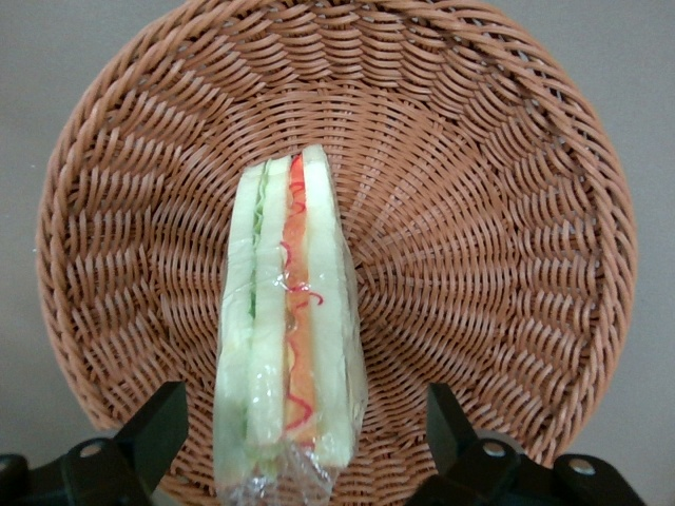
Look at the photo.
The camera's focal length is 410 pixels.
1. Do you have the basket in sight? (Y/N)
Y
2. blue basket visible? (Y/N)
N
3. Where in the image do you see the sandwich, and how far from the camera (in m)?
(288, 337), 0.152 metres
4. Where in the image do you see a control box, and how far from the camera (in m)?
Not in view
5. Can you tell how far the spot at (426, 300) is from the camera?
0.240 metres
